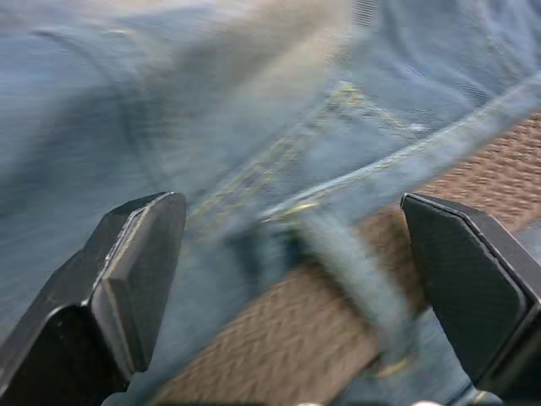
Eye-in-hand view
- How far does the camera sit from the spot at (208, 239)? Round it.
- roughly 4 inches
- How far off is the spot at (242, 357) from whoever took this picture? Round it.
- roughly 3 inches
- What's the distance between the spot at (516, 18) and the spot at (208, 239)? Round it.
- roughly 7 inches
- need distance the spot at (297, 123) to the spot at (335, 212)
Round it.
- roughly 2 inches
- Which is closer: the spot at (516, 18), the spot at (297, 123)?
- the spot at (297, 123)
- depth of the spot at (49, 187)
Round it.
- roughly 4 inches
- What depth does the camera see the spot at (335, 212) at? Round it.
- roughly 4 inches
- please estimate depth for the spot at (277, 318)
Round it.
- roughly 3 inches
